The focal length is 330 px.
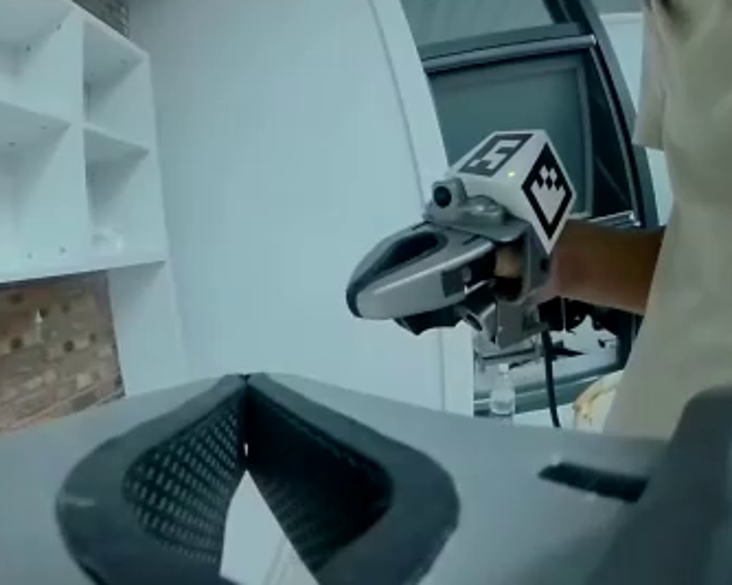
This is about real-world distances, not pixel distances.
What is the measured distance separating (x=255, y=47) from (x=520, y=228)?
1251 mm

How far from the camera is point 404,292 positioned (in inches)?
9.40

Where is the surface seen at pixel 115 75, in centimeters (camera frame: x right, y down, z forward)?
(-74.1, -66.6, 67.1)

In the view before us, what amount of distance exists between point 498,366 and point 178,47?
1.826 metres

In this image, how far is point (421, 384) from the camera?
1201 mm

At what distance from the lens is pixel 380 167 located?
1080 millimetres

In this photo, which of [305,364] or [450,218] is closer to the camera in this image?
[450,218]

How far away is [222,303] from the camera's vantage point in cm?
114.3

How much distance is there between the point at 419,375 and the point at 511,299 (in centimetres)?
96.3

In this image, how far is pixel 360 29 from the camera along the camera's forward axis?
99.6 cm

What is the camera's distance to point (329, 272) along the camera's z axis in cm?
112.9

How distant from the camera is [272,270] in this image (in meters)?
1.124

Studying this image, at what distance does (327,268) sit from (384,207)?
0.909ft

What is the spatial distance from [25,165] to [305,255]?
886mm

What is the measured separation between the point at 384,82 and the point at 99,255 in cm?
104.9

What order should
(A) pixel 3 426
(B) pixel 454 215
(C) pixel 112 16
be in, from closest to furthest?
(B) pixel 454 215 < (A) pixel 3 426 < (C) pixel 112 16

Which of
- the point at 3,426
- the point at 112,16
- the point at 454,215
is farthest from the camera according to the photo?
the point at 112,16

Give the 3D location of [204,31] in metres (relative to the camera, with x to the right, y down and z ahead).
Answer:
(-0.586, -1.063, 0.964)

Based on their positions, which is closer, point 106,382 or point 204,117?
point 106,382

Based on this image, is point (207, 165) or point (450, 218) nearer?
point (450, 218)

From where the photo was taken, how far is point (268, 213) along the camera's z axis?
3.588 ft

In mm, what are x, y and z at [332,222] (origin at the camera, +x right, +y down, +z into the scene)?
(-106, -231, 1103)

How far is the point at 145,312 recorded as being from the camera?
837 mm
